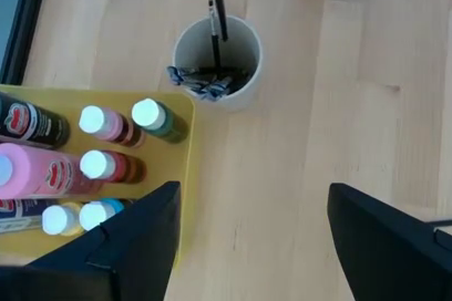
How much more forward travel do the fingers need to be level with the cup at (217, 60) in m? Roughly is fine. 0.28 meters
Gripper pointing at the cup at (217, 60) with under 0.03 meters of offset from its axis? yes
